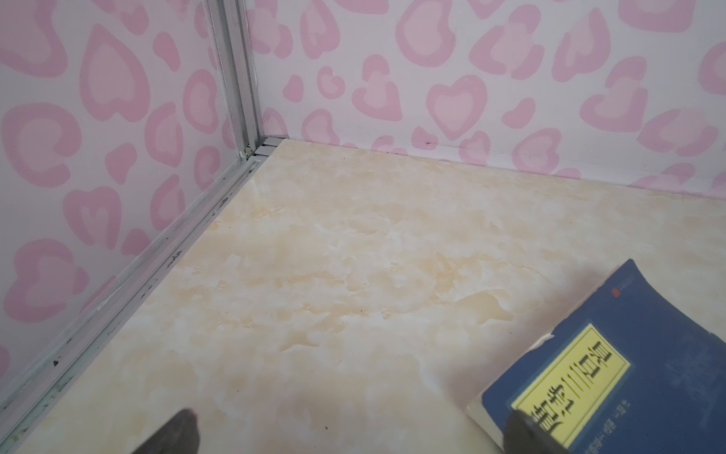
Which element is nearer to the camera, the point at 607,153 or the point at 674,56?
the point at 674,56

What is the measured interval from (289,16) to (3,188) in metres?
0.337

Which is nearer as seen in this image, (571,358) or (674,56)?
(571,358)

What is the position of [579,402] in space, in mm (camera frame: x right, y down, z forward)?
(124, 95, 184)

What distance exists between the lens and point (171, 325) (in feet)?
0.754

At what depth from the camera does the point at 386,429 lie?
18.5 centimetres

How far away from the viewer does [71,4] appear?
0.251 m

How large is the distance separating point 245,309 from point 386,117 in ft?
1.043

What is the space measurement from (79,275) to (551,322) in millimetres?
406

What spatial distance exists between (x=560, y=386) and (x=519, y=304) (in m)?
0.078

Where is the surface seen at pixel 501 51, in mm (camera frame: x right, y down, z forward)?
(159, -188, 386)

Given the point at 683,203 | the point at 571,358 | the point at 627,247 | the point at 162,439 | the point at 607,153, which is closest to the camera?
the point at 162,439

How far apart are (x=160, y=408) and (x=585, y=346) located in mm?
271

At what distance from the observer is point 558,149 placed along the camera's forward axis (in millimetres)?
432

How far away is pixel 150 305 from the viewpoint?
242mm

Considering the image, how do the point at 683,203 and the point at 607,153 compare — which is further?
the point at 607,153

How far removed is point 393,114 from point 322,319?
0.307m

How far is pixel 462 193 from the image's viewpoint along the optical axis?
377 millimetres

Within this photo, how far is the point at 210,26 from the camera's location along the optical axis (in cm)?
40.3

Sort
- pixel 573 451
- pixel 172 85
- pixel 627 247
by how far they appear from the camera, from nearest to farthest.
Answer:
pixel 573 451, pixel 627 247, pixel 172 85

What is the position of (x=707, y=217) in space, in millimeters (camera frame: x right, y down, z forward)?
(371, -8, 363)

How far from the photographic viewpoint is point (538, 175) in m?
0.416

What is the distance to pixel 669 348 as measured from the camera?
21.9 cm
